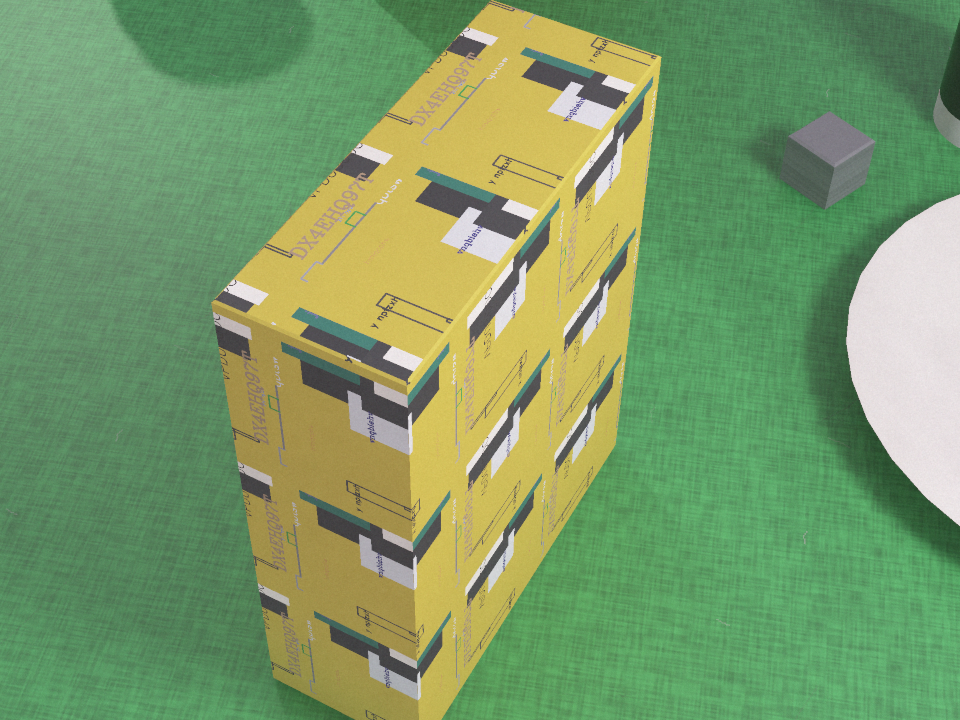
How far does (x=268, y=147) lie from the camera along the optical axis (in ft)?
2.569

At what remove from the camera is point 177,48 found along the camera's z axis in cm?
83.5

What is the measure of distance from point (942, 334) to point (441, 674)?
284mm

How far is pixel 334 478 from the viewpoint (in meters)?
0.467

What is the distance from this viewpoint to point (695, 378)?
26.98 inches

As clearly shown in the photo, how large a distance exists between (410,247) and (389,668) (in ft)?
0.518

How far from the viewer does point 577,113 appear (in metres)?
0.491

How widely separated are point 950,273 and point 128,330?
0.367 m

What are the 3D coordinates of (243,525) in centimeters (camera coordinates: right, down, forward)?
(-9.4, 6.6, 63.1)

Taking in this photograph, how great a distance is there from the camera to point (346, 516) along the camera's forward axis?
1.569 ft

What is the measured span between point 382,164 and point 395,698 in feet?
0.617

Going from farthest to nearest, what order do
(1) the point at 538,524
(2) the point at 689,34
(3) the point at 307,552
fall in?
(2) the point at 689,34, (1) the point at 538,524, (3) the point at 307,552

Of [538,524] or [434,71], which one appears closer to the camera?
[434,71]

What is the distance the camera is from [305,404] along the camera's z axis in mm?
447

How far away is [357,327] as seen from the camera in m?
0.430

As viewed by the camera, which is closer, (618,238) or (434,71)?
(434,71)

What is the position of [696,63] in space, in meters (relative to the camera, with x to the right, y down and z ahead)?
(0.113, -0.155, 0.831)
